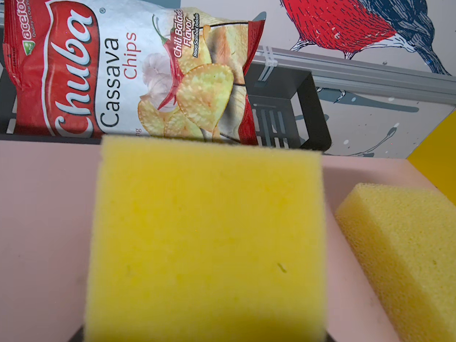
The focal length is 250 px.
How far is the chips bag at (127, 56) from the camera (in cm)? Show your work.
True size: about 25.4 cm
Edge pixels: (3, 49), (250, 63)
Size in pixels = sqrt((250 - 3)^2 + (63 - 49)^2) = 247 px
Distance = focal length * true size / size in pixels = 250 * 25.4 / 247 = 25.7 cm
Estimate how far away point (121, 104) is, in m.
0.262
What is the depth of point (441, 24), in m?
0.382
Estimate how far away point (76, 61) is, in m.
0.249
